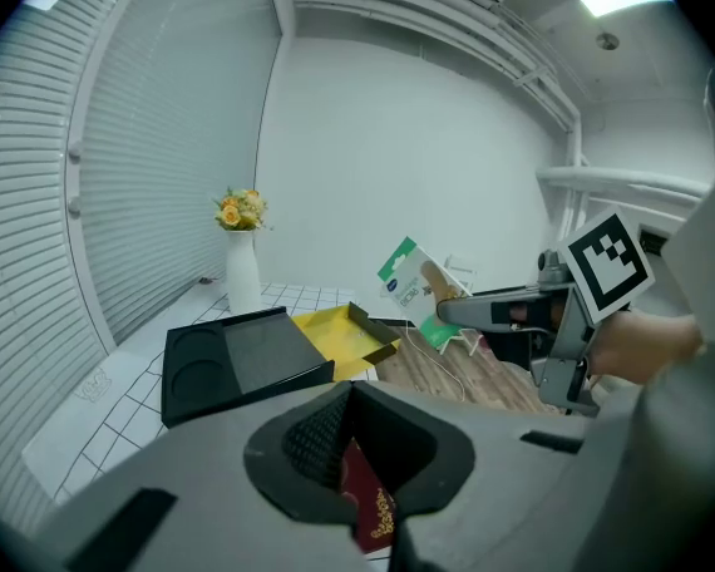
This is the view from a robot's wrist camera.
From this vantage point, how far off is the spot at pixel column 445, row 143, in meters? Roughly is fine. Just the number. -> 1.34
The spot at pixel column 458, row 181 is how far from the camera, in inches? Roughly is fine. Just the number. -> 58
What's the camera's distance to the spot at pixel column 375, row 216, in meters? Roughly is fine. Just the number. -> 1.46
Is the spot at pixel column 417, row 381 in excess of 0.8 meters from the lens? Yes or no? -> yes
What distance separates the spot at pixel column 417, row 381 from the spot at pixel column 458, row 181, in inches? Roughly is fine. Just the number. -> 68
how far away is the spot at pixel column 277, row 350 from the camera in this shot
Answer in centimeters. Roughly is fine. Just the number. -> 31
